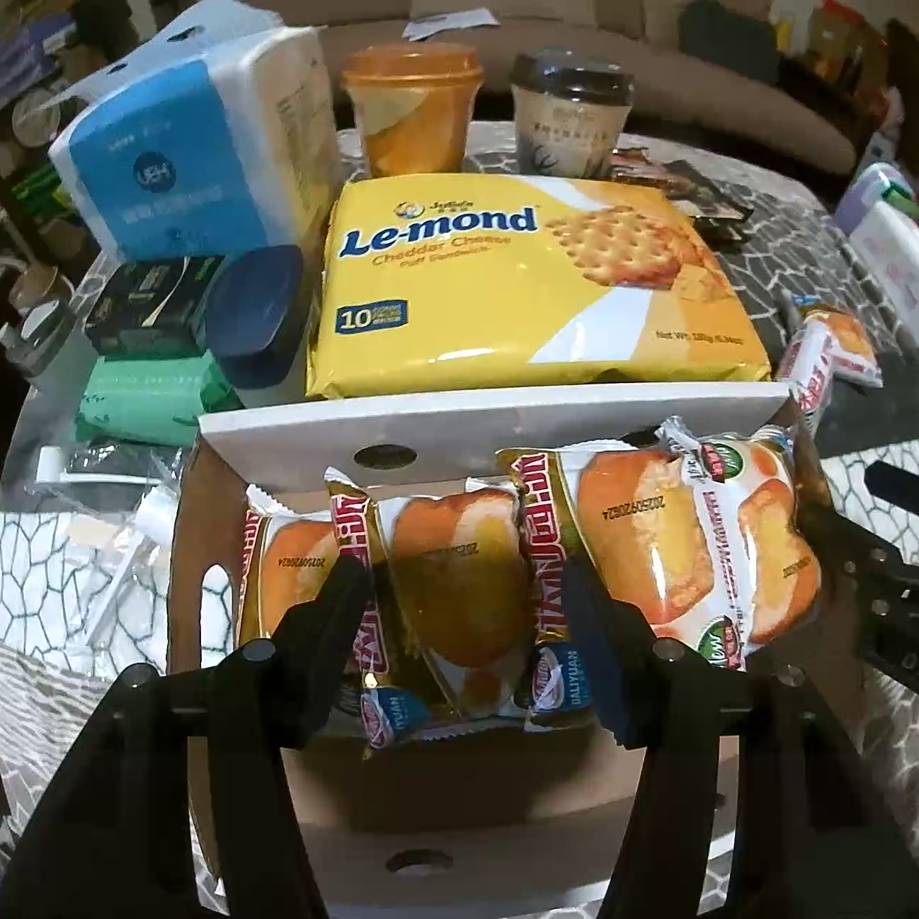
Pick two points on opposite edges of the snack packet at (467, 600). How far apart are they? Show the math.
Physical span: about 3.7 cm
Edge pixels: (402, 615), (528, 588)
Span in the image = sqrt((528 - 402)^2 + (615 - 588)^2) = 129 px
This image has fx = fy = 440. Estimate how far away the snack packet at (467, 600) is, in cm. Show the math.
Depth = focal length * physical span / span in the image = 440 * 3.7 / 129 = 12.6 cm
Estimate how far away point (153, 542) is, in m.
0.17
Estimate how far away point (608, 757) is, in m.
0.15
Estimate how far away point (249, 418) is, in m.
0.14
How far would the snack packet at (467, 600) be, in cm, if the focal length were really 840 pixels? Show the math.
Depth = focal length * physical span / span in the image = 840 * 3.7 / 129 = 24.1 cm
